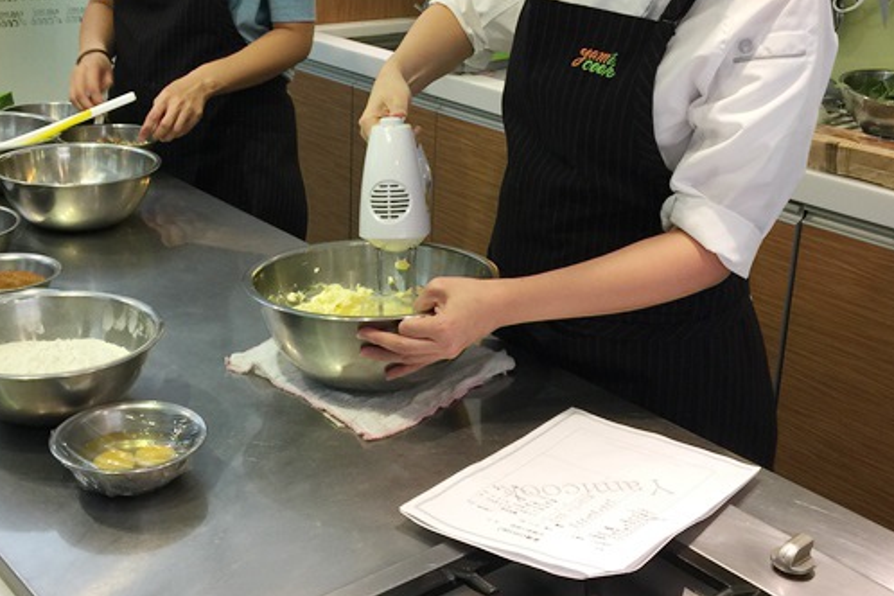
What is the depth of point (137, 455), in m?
1.143
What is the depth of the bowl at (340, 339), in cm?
140.5
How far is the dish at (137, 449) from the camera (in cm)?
116.7
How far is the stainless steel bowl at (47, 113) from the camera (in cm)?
231.8
